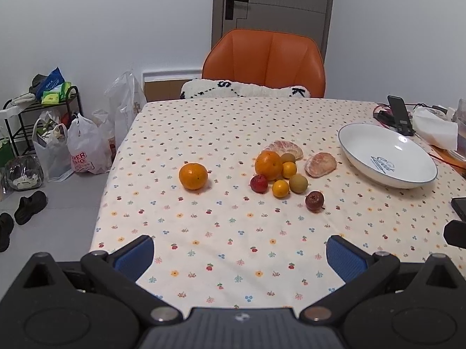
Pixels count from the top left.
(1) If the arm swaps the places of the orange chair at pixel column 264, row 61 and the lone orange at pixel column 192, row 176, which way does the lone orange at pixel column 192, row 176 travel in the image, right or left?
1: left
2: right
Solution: 2: right
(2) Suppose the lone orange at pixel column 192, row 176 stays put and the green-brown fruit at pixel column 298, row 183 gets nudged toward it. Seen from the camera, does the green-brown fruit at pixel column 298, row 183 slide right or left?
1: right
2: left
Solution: 2: left
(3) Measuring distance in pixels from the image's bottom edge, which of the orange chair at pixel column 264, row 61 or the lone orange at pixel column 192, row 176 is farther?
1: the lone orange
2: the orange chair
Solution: 2: the orange chair
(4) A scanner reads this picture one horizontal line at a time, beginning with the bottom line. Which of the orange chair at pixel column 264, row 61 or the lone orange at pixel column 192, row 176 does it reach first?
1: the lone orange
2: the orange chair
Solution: 1: the lone orange
